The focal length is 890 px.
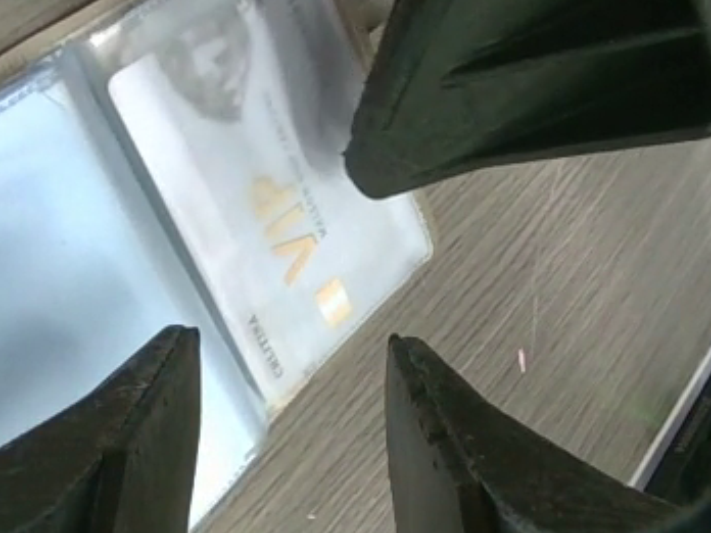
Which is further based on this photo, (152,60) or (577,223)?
(577,223)

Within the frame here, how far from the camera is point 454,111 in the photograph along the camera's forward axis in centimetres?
17.4

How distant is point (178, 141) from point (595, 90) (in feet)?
0.269

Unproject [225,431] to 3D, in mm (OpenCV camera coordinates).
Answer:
(-28, 35, 186)

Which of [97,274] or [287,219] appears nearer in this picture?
[97,274]

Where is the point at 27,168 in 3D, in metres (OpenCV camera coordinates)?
(-0.057, -0.017, 0.149)

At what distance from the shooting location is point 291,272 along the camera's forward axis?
0.663ft

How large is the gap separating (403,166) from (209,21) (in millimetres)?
50

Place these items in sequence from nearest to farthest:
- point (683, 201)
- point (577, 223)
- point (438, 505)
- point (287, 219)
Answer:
point (438, 505), point (287, 219), point (577, 223), point (683, 201)

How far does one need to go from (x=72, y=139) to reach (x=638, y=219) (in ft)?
0.815

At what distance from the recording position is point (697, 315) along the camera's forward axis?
1.295 feet

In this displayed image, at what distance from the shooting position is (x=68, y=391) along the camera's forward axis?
16.0 centimetres

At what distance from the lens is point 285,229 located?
19.9 cm

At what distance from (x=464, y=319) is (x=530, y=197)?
4.9 centimetres

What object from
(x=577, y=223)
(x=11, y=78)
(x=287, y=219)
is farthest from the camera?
(x=577, y=223)

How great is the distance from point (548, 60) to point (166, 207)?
7.8 cm

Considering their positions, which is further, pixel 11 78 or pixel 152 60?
pixel 152 60

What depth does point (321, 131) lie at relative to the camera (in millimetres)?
203

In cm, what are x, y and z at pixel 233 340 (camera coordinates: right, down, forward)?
(-2.6, 1.6, 19.0)

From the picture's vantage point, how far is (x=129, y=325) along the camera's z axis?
168 millimetres

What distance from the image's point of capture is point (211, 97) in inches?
7.08

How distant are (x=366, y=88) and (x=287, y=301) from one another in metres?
0.054

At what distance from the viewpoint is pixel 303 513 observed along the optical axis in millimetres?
226
